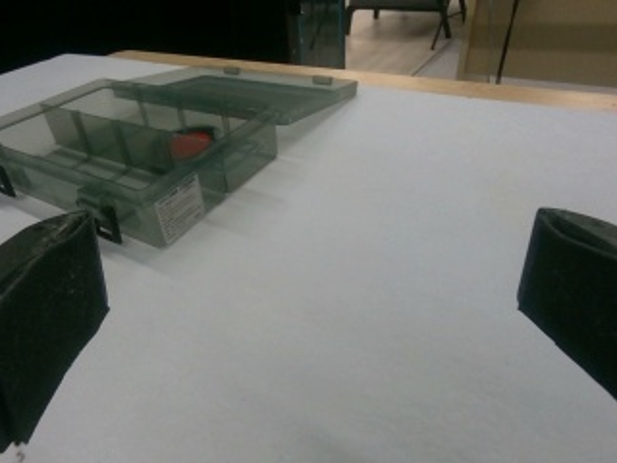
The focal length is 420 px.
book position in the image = not in frame
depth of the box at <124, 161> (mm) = 316
